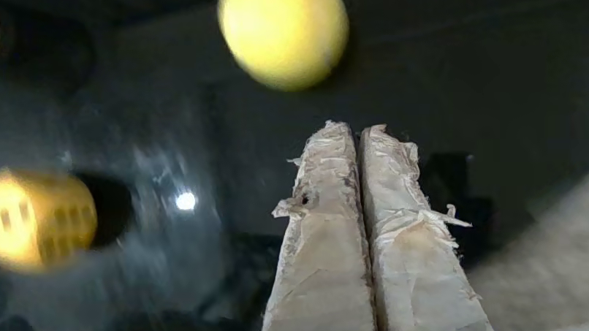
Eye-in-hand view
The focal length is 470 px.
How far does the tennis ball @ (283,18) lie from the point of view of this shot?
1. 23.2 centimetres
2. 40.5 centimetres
1
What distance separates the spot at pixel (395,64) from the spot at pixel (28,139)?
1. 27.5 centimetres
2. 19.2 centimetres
1
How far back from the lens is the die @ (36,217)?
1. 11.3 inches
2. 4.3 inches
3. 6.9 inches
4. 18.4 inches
1
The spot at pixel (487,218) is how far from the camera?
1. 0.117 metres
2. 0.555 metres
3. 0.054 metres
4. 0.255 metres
4
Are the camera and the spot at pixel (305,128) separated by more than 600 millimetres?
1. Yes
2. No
2
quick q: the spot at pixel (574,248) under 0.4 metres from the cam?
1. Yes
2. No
1
